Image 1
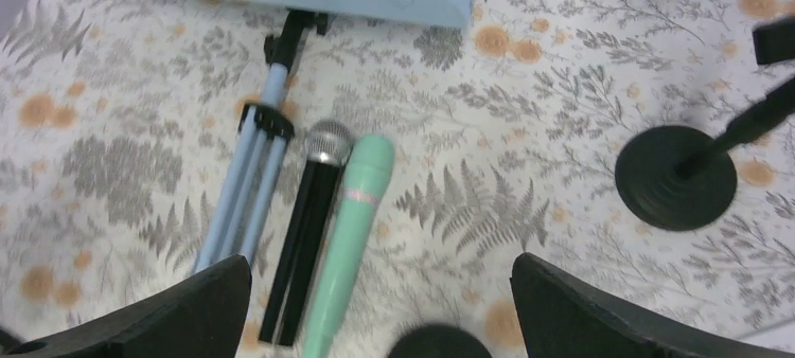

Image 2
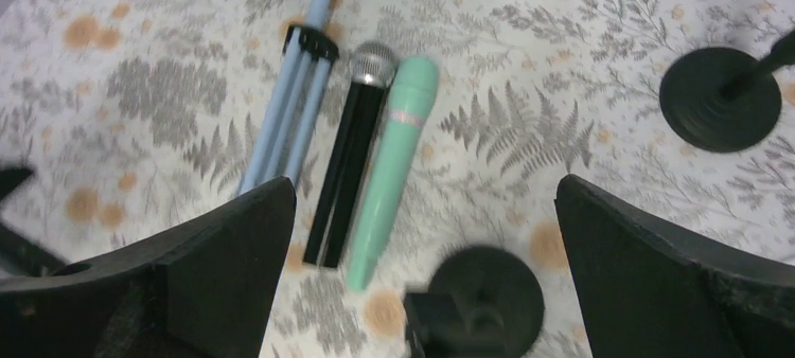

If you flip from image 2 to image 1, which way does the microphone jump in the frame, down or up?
down

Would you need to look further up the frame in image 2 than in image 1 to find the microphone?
yes

